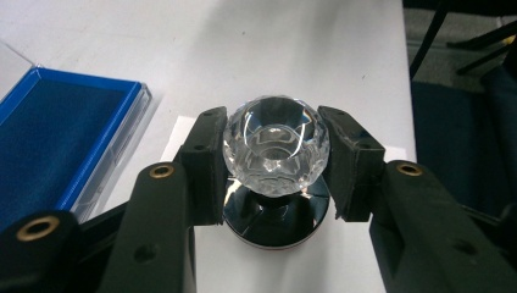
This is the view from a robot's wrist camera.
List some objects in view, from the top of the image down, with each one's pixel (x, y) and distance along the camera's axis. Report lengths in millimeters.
- white paper sheet: [183, 126]; 176 mm
- blue ink pad: [62, 134]; 158 mm
- black chair: [468, 141]; 251 mm

